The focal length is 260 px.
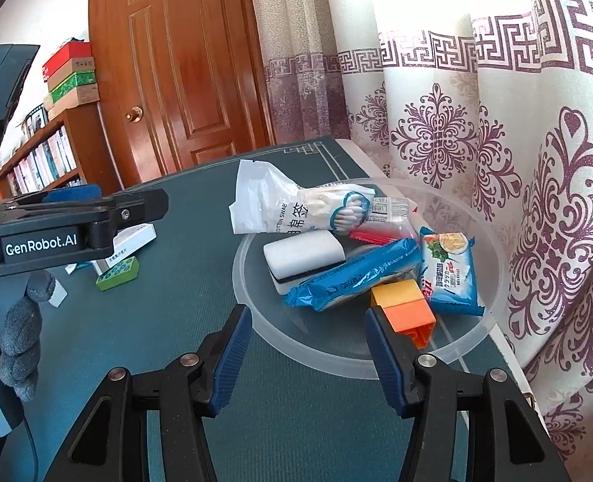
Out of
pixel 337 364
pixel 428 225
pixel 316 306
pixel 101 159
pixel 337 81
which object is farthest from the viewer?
pixel 101 159

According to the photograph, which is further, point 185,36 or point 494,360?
point 185,36

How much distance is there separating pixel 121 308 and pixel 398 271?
0.275 metres

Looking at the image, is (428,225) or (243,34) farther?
(243,34)

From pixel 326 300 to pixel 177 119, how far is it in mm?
1076

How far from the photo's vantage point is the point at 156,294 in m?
0.240

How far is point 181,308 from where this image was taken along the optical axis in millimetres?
219

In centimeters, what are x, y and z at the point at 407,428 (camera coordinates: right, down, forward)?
(6.3, 10.9, 11.0)

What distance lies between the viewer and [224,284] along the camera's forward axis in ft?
0.780

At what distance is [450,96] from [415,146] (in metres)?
0.087

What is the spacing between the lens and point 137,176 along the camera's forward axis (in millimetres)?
1028

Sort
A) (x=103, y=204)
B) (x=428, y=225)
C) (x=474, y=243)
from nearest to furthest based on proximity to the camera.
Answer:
(x=103, y=204) → (x=474, y=243) → (x=428, y=225)

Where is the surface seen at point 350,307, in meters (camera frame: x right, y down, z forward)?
(0.042, 0.051, 0.191)

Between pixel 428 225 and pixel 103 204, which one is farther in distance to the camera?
pixel 428 225

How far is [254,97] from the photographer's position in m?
0.920

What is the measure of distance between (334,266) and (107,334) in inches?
9.37

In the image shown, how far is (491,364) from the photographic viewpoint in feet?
0.403

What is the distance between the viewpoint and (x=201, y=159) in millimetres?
1029

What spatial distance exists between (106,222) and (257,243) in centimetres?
15.6

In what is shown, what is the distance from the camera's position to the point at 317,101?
1.743ft

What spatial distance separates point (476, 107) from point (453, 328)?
0.267 metres

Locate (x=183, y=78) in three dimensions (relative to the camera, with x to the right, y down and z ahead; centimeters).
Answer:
(-46.7, -66.1, 82.7)

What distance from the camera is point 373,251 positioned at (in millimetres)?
164
